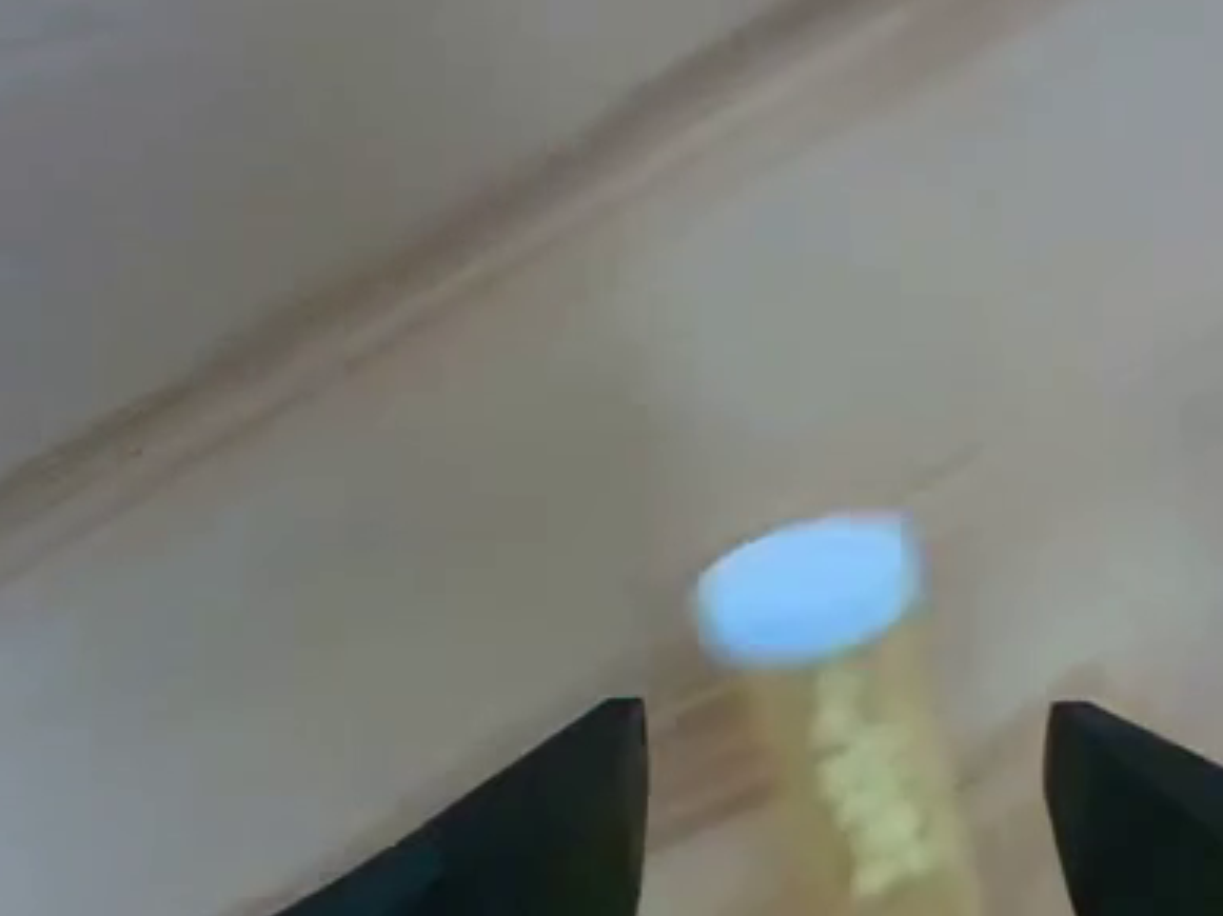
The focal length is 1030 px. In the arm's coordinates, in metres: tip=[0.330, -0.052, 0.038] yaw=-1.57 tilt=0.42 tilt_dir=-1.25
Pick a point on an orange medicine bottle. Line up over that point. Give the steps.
Orange medicine bottle: pixel (807, 598)
Going straight down, the gripper lands at: (750, 665)
Gap right in the picture: about 0.007 m
Gap up in the picture: about 0.009 m
Picture right, in the arm's axes = (cos(yaw), sin(yaw)) = (cos(-1.57), sin(-1.57)) = (0.001, -1.000)
Picture up, in the arm's axes = (-sin(yaw), cos(yaw)) = (1.000, 0.001)
Move = gap right * picture right + gap up * picture up = 0.007 * (0.001, -1.000) + 0.009 * (1.000, 0.001) = (0.009, -0.007) m
New position = tip + move = (0.330, -0.052) + (0.009, -0.007) = (0.339, -0.059) m
Distance to move = sqrt(0.009^2 + (-0.007)^2) = 0.011 m
Lined up to begin with (within 0.02 m)? 0.011 < 0.02, so yes
